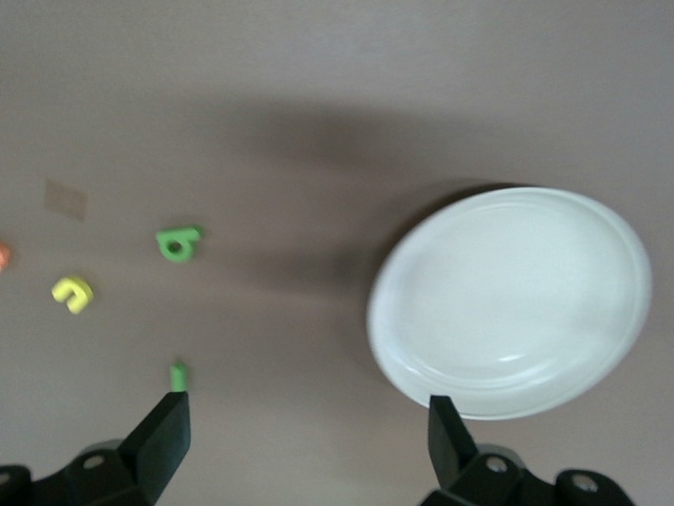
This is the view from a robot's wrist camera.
Prompt: Does the camera see the beige plate at (516, 296) from a shorter distance than the spot at (278, 395)? (Y/N)
Response: Y

Prompt: Okay, the spot at (454, 477) versus the spot at (394, 466): which one's closer to the camera?
Response: The spot at (454, 477) is closest.

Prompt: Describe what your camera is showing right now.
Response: A white plate and a few small, colourful plastic pieces, some shaped like letters, lie on a plain greyish surface, with my two black gripper fingers at the bottom edge.

Prompt: camera to the spot at (114, 104) distance pls
[mm]
Response: Maybe 270 mm.

Prompt: Depth-wise, how much farther is the spot at (592, 412) than the spot at (178, 408) in mm?
Response: About 224 mm.

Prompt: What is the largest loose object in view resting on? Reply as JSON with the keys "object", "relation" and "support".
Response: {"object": "white plate", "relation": "on", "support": "plain greyish surface"}

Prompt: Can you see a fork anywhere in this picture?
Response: No, there is no fork in view.

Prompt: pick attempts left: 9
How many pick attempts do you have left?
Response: I have 9 pick attempts left.

